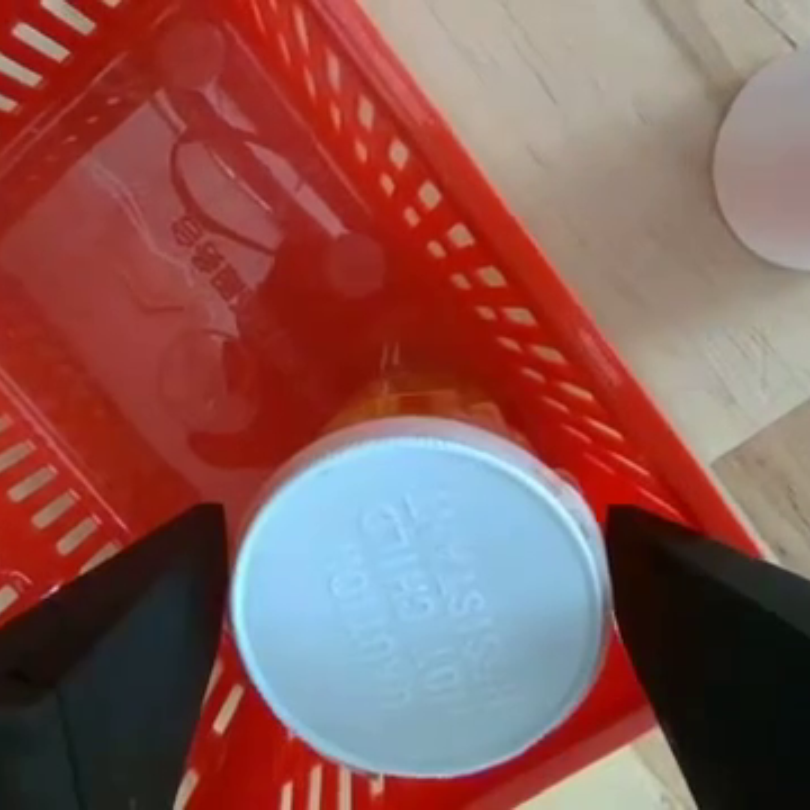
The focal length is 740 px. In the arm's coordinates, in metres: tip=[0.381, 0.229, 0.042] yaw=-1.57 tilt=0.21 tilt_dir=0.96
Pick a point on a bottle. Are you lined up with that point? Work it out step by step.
Bottle: at (417, 590)
Where the gripper would land: (427, 530)
Gap right in the picture ≈ 0.000 m
Gap up in the picture ≈ 0.000 m
Picture right, in the arm's axes = (cos(yaw), sin(yaw)) = (cos(-1.57), sin(-1.57)) = (0.001, -1.000)
Picture up, in the arm's axes = (-sin(yaw), cos(yaw)) = (1.000, 0.001)
Move = gap right × picture right + gap up × picture up = 0.000 × (0.001, -1.000) + 0.000 × (1.000, 0.001) = (0.000, 0.000) m
New position = tip + move = (0.381, 0.229) + (0.000, 0.000) = (0.381, 0.229) m
Distance to move = √(0.000² + 0.000²) = 0.000 m
Lined up (within 0.02 m)? 0.000 < 0.02, so yes
